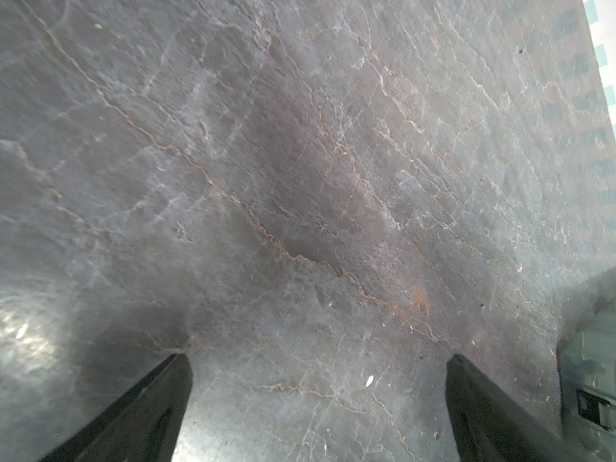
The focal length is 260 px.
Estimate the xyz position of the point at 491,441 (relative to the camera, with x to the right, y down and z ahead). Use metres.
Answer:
(0.048, 0.052, 0.068)

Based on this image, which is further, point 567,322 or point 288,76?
point 567,322

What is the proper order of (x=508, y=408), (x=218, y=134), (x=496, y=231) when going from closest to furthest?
(x=508, y=408) → (x=218, y=134) → (x=496, y=231)

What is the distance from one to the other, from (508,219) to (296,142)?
216mm

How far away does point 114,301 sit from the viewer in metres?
0.098

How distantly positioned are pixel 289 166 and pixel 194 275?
0.065m

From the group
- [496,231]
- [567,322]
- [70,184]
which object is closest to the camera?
[70,184]

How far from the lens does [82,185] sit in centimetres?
9.3

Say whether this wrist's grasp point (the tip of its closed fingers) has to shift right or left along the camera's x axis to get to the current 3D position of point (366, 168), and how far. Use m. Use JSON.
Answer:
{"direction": "right", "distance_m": 0.034}

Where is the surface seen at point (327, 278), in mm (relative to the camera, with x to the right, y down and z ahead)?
(11, 24, 141)

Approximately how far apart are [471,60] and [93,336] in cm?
28.8

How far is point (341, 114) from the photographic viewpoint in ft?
0.474

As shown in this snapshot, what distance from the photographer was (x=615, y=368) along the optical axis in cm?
23.6

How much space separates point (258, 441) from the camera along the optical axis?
4.89 inches

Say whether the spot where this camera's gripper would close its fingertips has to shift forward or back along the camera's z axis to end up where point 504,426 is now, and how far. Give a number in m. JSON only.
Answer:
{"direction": "back", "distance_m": 0.031}

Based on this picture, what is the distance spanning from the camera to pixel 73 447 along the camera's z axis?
0.062m

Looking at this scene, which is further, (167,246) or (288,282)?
(288,282)

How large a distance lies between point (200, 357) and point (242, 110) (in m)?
0.103

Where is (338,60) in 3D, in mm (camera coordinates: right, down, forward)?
(17, -91, 143)

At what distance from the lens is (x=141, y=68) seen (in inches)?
3.97

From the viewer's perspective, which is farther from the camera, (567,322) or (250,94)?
(567,322)

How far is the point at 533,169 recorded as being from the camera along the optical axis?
0.252m

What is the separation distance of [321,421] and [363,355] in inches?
1.54

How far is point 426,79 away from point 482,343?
0.199 meters

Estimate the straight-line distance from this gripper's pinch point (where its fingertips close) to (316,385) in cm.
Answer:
5.1

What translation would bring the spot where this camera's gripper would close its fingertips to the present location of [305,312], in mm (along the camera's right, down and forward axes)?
(-3, -9, 40)

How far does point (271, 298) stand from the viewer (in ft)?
0.415
